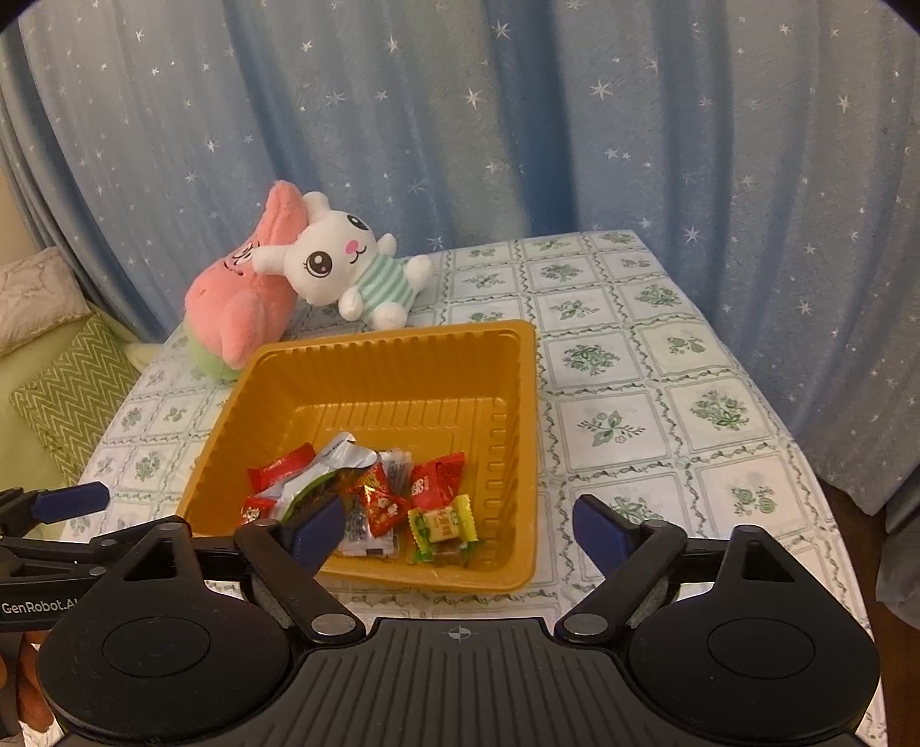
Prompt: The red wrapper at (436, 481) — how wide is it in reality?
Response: Probably around 3.9 cm.

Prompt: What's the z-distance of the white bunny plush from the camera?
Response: It's 42.3 cm away.

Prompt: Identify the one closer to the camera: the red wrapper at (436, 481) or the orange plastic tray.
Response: The red wrapper is closest.

